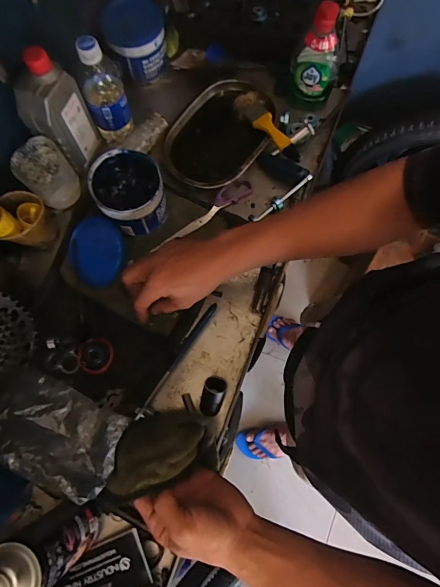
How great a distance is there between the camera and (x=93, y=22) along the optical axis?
0.543 m

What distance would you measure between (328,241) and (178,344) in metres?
0.261

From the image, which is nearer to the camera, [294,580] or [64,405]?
[294,580]

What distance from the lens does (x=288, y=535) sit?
371 millimetres

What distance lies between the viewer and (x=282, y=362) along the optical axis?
1346mm

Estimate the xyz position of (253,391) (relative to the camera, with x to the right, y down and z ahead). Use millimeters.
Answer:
(121, 357, 1305)

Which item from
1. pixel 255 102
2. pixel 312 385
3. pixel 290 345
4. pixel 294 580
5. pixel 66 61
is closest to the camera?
pixel 294 580

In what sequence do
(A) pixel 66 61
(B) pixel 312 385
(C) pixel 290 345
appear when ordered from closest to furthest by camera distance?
(B) pixel 312 385 → (A) pixel 66 61 → (C) pixel 290 345

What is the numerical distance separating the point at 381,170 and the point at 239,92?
375mm

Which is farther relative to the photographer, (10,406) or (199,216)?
(199,216)

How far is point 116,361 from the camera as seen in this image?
0.524 meters

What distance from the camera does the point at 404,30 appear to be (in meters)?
0.899

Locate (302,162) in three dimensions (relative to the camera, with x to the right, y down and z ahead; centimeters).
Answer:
(13.9, -21.8, 59.7)

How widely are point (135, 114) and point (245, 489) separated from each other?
1.180 metres

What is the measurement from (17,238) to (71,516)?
0.361 m

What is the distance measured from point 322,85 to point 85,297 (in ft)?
1.669

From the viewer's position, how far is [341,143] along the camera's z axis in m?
1.252

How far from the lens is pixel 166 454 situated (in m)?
0.367

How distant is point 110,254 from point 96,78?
25.7cm

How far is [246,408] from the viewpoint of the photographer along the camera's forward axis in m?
1.315

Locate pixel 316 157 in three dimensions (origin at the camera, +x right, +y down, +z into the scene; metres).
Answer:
(0.163, -0.230, 0.602)

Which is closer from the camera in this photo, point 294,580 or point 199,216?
point 294,580

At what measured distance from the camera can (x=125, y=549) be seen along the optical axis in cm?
44.9
